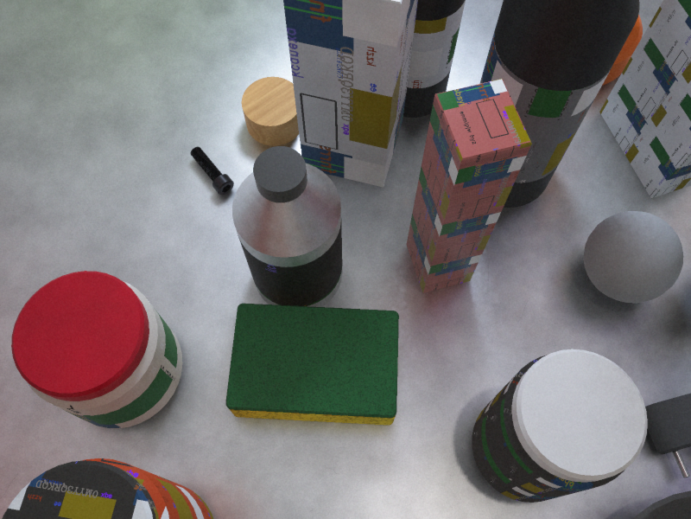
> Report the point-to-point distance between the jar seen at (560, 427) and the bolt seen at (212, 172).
approx. 33.2 centimeters
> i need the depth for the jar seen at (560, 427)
approx. 34.6 centimeters
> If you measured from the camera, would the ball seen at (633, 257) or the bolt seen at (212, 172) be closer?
the ball
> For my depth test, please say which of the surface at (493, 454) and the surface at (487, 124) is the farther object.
the surface at (493, 454)
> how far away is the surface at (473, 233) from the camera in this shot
approx. 43.2 centimeters
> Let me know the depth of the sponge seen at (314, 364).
approx. 45.7 centimeters
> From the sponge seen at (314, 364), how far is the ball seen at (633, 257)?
approx. 22.9 centimeters
